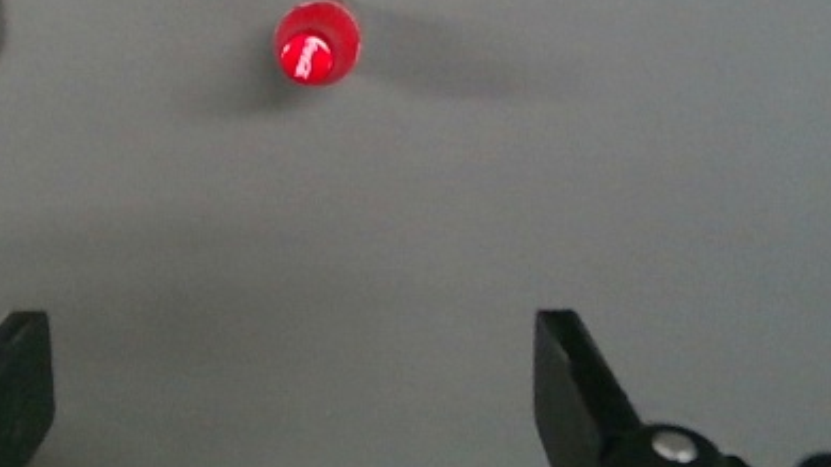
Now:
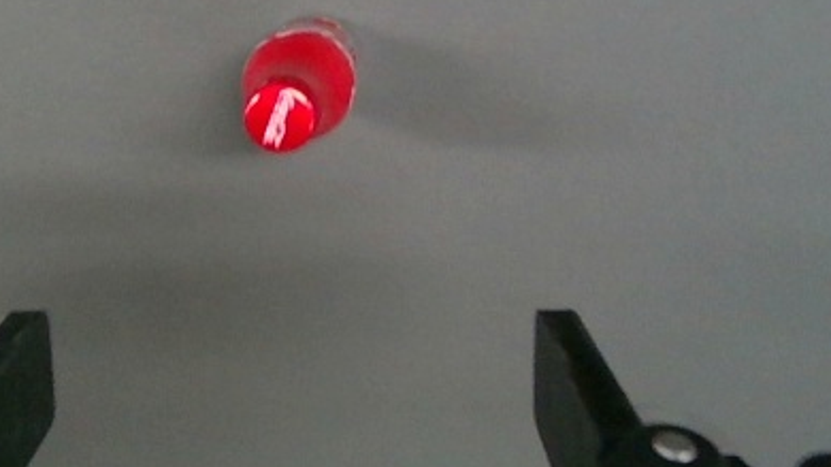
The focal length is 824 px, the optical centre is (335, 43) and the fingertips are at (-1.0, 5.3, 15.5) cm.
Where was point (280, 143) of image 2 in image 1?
[307, 77]
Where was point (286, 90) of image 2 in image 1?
[311, 38]
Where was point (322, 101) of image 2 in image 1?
[337, 49]
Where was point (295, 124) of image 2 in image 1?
[318, 63]
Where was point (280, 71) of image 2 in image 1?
[305, 26]
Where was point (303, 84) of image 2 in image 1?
[323, 35]
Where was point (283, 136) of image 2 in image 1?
[310, 71]
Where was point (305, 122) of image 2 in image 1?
[325, 62]
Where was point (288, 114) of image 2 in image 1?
[313, 55]
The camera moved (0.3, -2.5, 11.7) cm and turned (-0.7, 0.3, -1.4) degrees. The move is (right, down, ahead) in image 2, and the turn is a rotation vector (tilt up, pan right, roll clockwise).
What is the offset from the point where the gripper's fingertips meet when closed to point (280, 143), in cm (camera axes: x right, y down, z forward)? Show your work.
In image 1: (307, 77)
Lens distortion: small
Corrected for the turn = (307, 77) rotated by (0.7, -0.3, 1.4) degrees = (302, 66)
Shift in y = 66 - 143 = -77 px
Pixels from centre = 66 - 43 = 23 px
Depth = (focal length * move down - pixels from centre * move ahead) / shift = (824 * (-2.5) - 23 * 11.7) / (-77) = (-2060 - 269.1) / (-77) = -2329.1 / (-77) = 30.2 cm
Right of the camera = (x - centre x) * depth / focal length = (280 - 335) * 30.2 / 824 = -2.0 cm
Down from the camera = (y - centre y) * depth / focal length = (143 - 43) * 30.2 / 824 = 3.7 cm
From the fingertips = (right, down, depth) - fingertips = (-2.0, 3.7, 30.2) - (-1.0, 5.3, 15.5) = (-1.0, -1.6, 14.7) cm
If I closed now, would that point be between the fingertips? no
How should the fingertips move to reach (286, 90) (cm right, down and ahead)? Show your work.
In image 1: (311, 38)
Lens distortion: small
Corrected for the turn = (311, 38) rotated by (0.7, -0.3, 1.4) degrees = (307, 27)
Shift in y = 27 - 90 = -63 px
Pixels from centre = 27 - 43 = -16 px
Depth = (focal length * move down - pixels from centre * move ahead) / shift = (824 * (-2.5) - (-16) * 11.7) / (-63) = (-2060 - (-187.2)) / (-63) = -1872.8 / (-63) = 29.7 cm
Right of the camera = (x - centre x) * depth / focal length = (286 - 335) * 29.7 / 824 = -1.8 cm
Down from the camera = (y - centre y) * depth / focal length = (90 - 43) * 29.7 / 824 = 1.7 cm
From the fingertips = (right, down, depth) - fingertips = (-1.8, 1.7, 29.7) - (-1.0, 5.3, 15.5) = (-0.8, -3.6, 14.2) cm
If I closed now, would that point be between the fingertips? no
